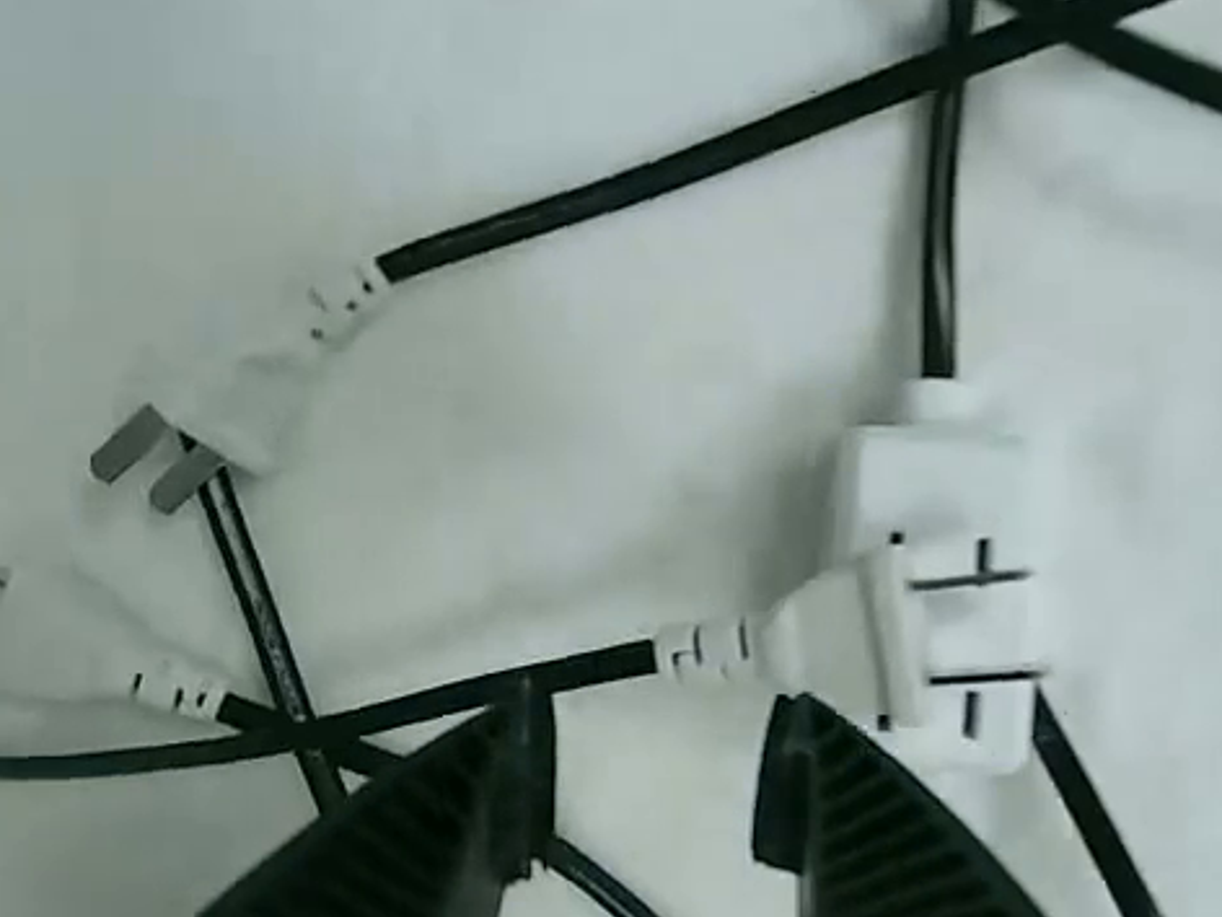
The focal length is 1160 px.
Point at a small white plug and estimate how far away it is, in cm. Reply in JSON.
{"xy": [58, 643], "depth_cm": 18.5}
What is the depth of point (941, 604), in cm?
16.1
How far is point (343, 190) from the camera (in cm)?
18.3
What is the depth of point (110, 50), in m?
0.183
